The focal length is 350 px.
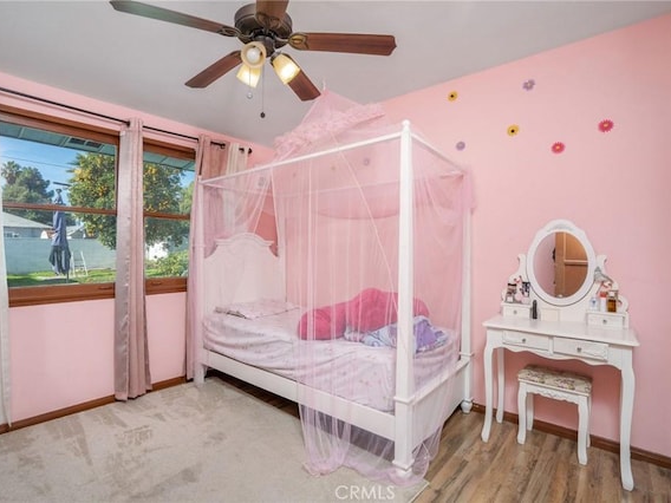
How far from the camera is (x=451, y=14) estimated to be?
6.90 ft

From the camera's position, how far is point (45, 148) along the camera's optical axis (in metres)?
2.84

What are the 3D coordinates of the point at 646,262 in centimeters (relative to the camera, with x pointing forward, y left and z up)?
(224, -197, -7)

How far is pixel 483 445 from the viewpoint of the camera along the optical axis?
238 cm

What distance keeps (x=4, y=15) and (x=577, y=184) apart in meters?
3.74

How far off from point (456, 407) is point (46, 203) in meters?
3.74

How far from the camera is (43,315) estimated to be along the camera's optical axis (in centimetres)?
272

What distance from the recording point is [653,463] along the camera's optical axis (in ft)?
7.16

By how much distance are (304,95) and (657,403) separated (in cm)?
289

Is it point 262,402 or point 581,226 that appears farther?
point 262,402

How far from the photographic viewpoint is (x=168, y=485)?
77.2 inches

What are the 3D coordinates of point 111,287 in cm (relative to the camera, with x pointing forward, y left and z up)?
(308, 200, -32)

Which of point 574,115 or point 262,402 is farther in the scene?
point 262,402

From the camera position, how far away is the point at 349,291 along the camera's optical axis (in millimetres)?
2127

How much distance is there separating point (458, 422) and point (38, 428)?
318 centimetres

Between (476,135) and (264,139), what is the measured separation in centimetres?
234

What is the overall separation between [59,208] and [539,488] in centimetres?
392

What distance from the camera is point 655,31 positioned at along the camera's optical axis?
7.25ft

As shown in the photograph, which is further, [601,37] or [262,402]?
[262,402]

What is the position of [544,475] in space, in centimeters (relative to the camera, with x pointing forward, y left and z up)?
(207, -122, -132)

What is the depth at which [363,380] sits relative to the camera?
7.01 ft
